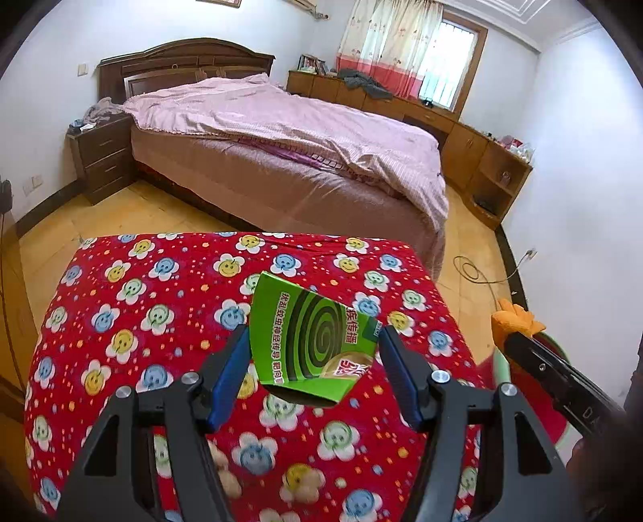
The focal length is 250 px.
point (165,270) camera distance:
27.1 cm.
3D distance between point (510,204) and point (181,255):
263.5 cm.
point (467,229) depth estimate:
188.3 cm.
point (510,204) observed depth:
182.8 cm.
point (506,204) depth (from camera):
189.4 cm.
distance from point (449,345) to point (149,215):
148.1 cm.
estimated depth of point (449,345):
27.4 cm.
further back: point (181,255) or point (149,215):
Point (149,215).
